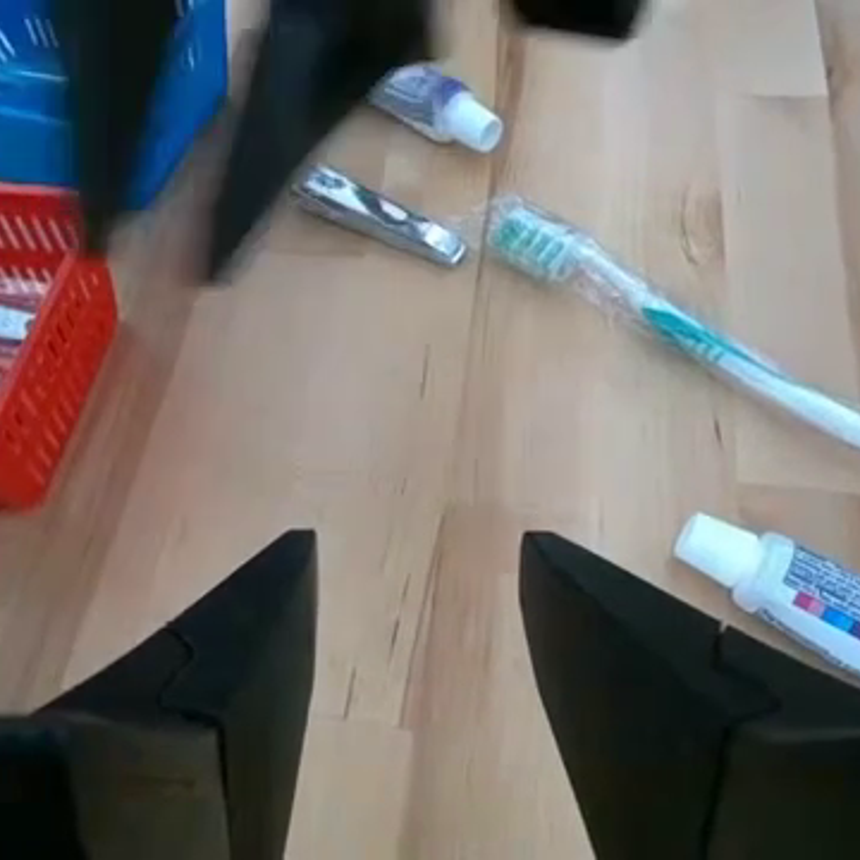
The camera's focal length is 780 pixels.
Q1. On a slide of this picture viewed from its reverse side, which way from the teal toothbrush @ 696,333 is the silvery packet @ 385,216, left or right?
A1. right

Q2. If the goal is to get the teal toothbrush @ 696,333 nearer the photo's vertical midline, should I tap its left or right side?
A2. right

